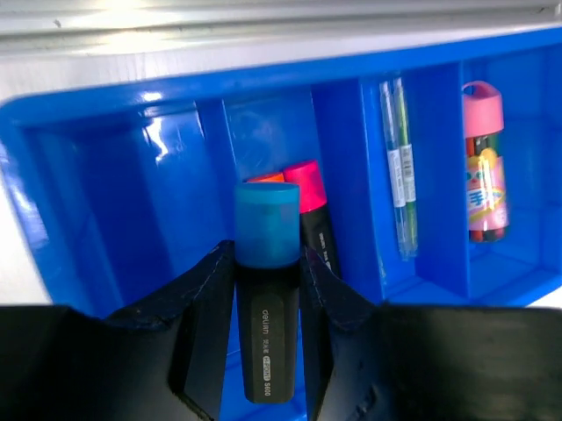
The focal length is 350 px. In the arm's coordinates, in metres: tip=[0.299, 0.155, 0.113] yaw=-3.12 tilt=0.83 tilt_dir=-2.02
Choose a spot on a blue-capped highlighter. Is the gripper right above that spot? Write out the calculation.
Blue-capped highlighter: at (268, 237)
Spot straight below the gripper: (210, 216)
Offset right in the picture ≈ -0.009 m (measured parallel to the ground, though from here the point appears right of the landing spot)
Offset up in the picture ≈ 0.012 m (measured parallel to the ground, though from here the point appears below the landing spot)
Picture right, in the arm's axes = (cos(yaw), sin(yaw)) = (cos(-3.12), sin(-3.12)) = (-1.000, -0.022)
Picture up, in the arm's axes = (-sin(yaw), cos(yaw)) = (0.022, -1.000)
Move = offset right · picture right + offset up · picture up = -0.009 · (-1.000, -0.022) + 0.012 · (0.022, -1.000) = (0.009, -0.012) m
New position = tip + move = (0.299, 0.155) + (0.009, -0.012) = (0.308, 0.143) m
Distance to move = √(0.009² + (-0.012)²) = 0.015 m
Lined up (within 0.02 m)? 0.015 < 0.02, so yes
